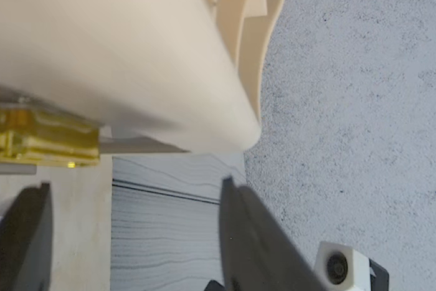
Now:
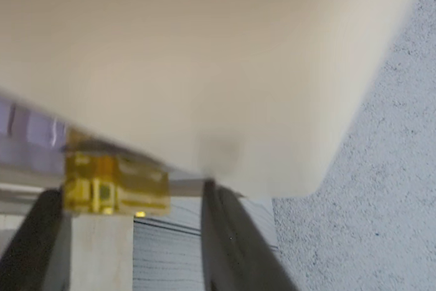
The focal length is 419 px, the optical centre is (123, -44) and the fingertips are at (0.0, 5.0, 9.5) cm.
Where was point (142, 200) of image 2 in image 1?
[60, 150]
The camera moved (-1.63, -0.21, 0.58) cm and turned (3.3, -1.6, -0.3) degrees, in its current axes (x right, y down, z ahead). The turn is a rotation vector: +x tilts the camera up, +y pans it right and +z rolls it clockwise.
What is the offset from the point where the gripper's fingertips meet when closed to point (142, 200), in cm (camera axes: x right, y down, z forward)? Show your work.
Match in image 1: (60, 150)
Lens distortion: small
With the camera's turn undone = (60, 150) rotated by (-3.3, 1.6, 0.3) degrees = (69, 179)
Parallax in x = 69 - 142 = -73 px
Pixels from centre = 69 - 123 = -54 px
Depth = (focal length × move right - pixels from centre × move ahead) / parallax = (419 × (-1.63) - (-54) × 0.58) / (-73) = (-682.97 - (-31.32)) / (-73) = -651.65 / (-73) = 8.9 cm
Right of the camera ≈ 0.4 cm
Down from the camera ≈ 4.8 cm
Offset = (right, down, depth) - fingertips = (0.4, 4.8, 8.9) - (0.0, 5.0, 9.5) = (0.4, -0.2, -0.6) cm
If I closed now, would that point be between the fingertips? yes
